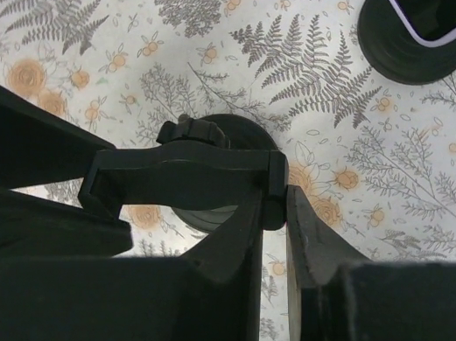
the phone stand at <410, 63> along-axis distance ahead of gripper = 20.7 centimetres
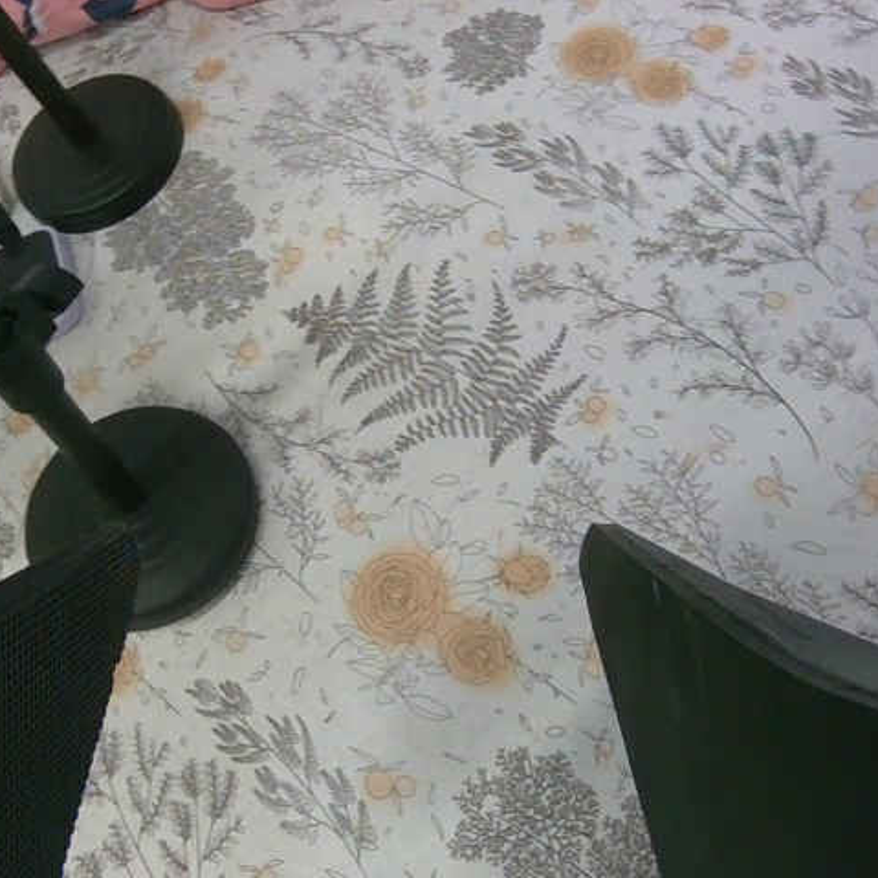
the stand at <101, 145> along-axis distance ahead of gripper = 36.3 centimetres
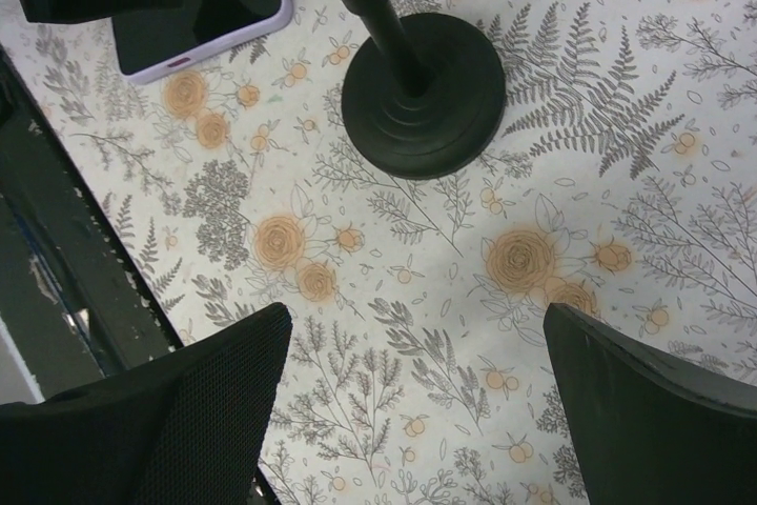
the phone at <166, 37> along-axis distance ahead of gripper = 27.2 centimetres
